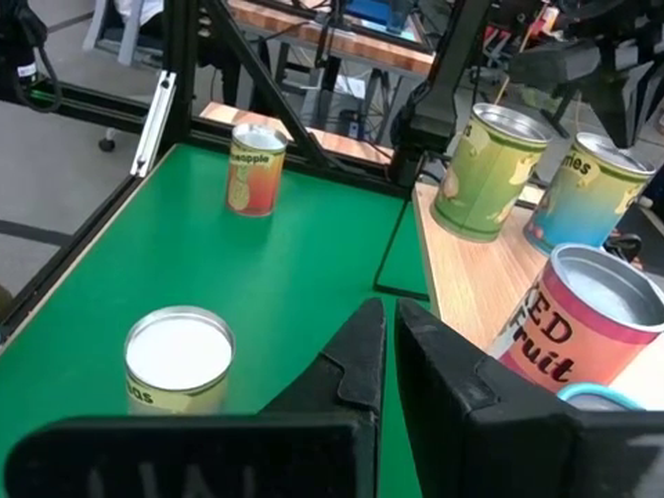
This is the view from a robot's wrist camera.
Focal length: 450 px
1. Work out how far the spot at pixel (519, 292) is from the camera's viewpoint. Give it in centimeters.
I'd estimate 33.9 cm.
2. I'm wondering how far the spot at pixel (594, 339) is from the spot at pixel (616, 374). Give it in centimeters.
3.2 cm or so.
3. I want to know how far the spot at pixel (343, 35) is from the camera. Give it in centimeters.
About 151.1 cm from the camera.
